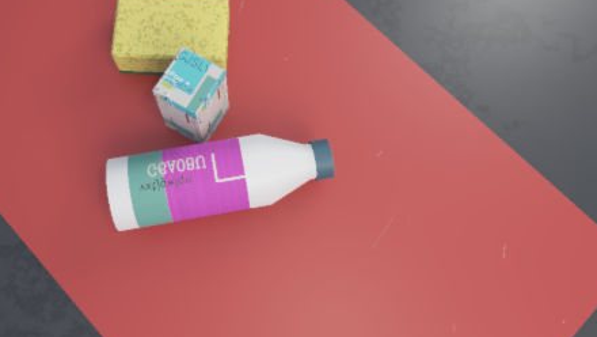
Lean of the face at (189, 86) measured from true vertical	90°
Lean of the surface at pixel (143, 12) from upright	90°
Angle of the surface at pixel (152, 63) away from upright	2°
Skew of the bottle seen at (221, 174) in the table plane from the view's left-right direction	11°
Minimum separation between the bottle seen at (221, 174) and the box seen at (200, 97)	0.006 metres
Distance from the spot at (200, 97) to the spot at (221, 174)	0.057 metres
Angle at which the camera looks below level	75°
